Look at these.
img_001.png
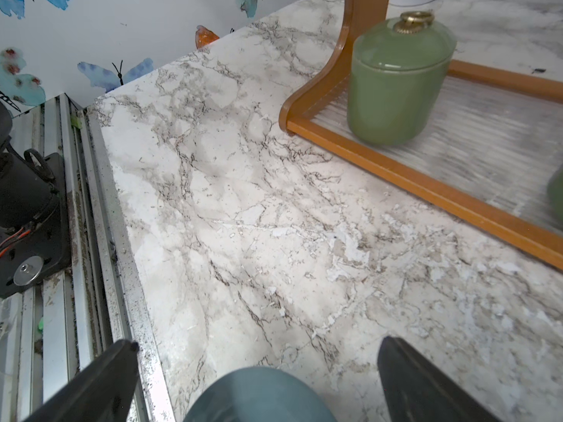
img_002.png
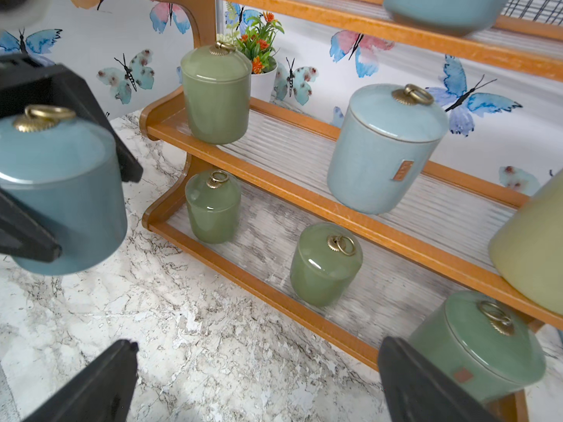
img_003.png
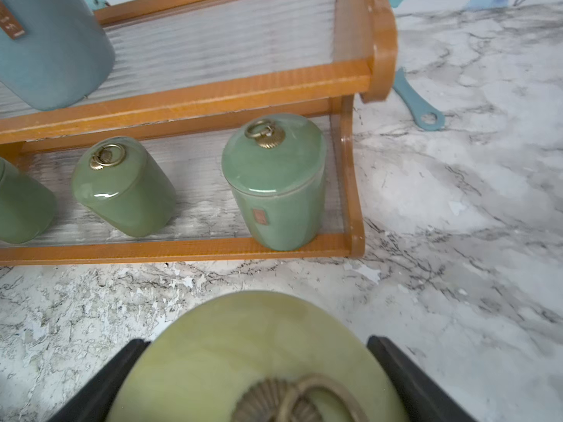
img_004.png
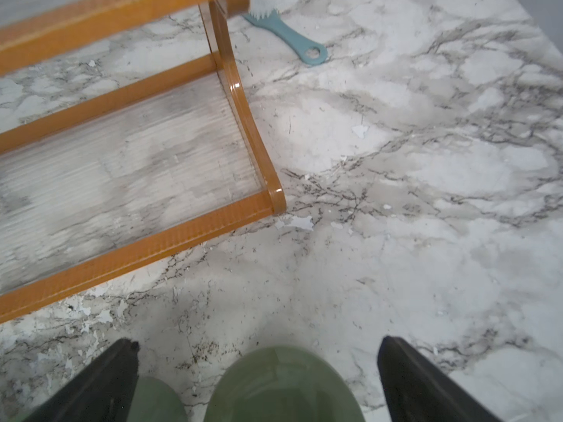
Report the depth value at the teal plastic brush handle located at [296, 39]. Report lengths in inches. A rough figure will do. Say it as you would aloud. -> twelve inches
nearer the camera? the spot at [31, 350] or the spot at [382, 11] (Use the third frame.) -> the spot at [382, 11]
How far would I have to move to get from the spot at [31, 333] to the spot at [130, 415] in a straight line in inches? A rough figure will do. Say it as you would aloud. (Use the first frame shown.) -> five inches
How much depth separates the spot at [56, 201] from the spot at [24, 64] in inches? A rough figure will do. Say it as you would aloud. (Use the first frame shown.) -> five inches
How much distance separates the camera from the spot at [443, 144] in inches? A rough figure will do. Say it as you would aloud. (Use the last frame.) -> ten inches
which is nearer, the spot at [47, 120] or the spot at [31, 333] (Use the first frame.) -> the spot at [31, 333]
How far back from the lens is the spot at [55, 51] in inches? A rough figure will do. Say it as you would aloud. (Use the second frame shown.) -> eighteen inches
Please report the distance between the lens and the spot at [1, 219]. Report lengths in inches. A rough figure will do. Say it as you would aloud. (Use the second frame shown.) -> four inches
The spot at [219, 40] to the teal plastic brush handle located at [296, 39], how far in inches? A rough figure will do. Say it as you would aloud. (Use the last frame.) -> six inches
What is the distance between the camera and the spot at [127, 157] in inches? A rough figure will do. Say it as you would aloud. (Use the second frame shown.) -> seven inches
